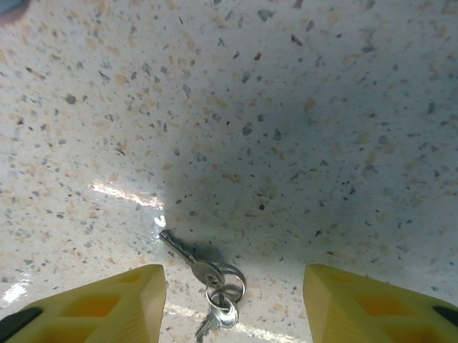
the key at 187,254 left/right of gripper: left
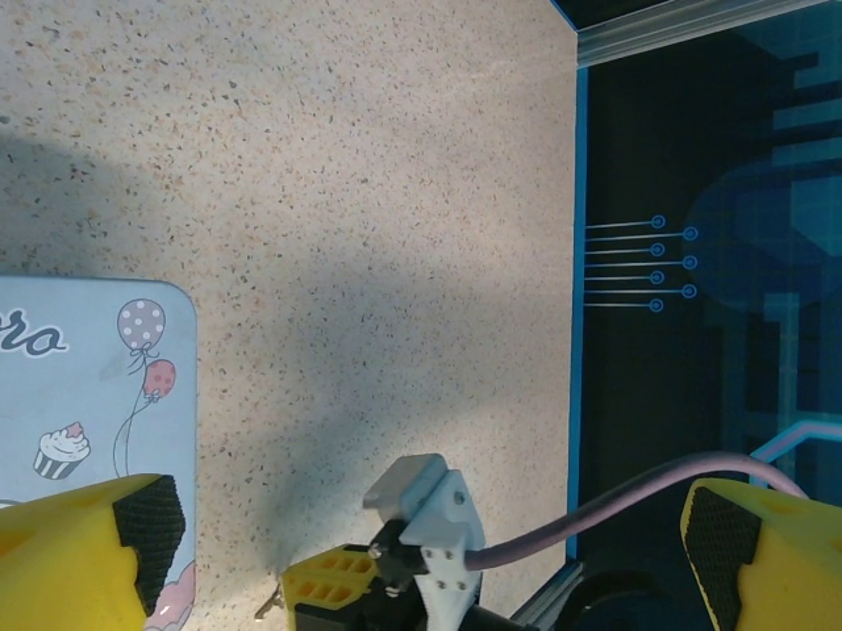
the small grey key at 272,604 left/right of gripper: left
